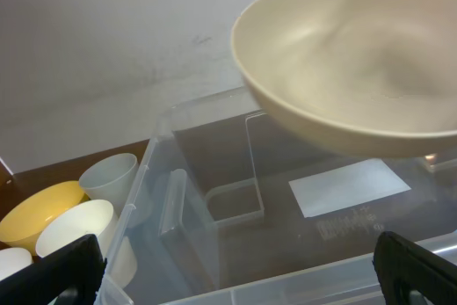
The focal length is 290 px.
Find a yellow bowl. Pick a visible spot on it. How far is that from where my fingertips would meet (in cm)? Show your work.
Where the fingertips would meet: at (239, 248), depth ≈ 9.5 cm
Yellow bowl: at (21, 227), depth ≈ 40.1 cm
Forward = object depth - fingertip depth = 40.1 - 9.5 = 30.6 cm
Right of the fingertips ≈ -31.3 cm
Down from the fingertips ≈ 8.0 cm
Distance = √(forward² + right² + down²) = √(30.6² + (-31.3)² + 8.0²) = 44.5 cm
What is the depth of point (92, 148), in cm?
64.6
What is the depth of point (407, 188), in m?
0.323
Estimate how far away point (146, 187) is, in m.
0.225
